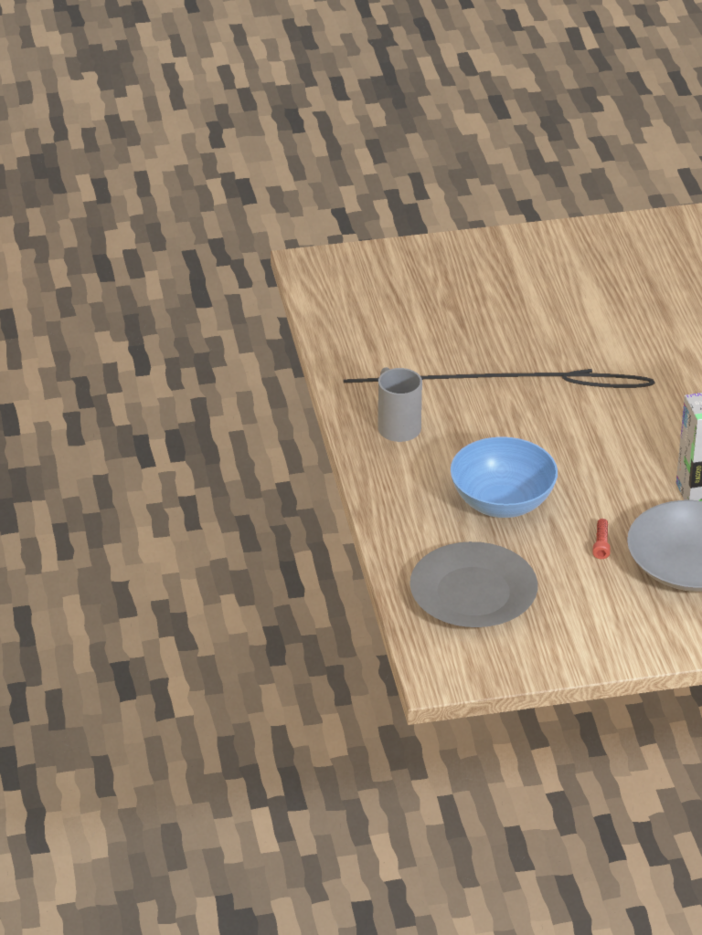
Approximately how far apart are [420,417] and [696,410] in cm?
43.7

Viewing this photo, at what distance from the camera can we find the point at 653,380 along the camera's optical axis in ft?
14.104

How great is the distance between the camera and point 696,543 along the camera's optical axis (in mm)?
4009

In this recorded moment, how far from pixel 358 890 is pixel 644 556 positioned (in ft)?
2.659

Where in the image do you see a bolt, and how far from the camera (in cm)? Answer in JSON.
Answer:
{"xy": [601, 540], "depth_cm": 399.2}

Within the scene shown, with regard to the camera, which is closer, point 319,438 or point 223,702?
point 223,702

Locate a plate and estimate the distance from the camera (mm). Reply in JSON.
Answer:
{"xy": [473, 584], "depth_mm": 3941}

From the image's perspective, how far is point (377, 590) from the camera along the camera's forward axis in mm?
3938

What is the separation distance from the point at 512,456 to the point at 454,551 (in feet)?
0.694

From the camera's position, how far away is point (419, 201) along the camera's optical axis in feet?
19.363

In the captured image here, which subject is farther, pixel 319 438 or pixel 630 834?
pixel 319 438

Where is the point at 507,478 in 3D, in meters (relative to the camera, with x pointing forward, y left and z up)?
(4.116, -0.230, -0.015)

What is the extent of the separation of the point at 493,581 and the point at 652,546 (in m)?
0.239

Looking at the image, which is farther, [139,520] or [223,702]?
[139,520]

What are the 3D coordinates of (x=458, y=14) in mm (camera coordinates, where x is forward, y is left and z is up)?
(6493, -249, 1050)

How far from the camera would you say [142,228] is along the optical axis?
5.823 meters

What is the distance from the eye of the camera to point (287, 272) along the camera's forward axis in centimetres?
452.6

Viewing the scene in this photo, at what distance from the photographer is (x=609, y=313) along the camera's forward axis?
4.441 m

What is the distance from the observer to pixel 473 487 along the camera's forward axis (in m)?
4.097
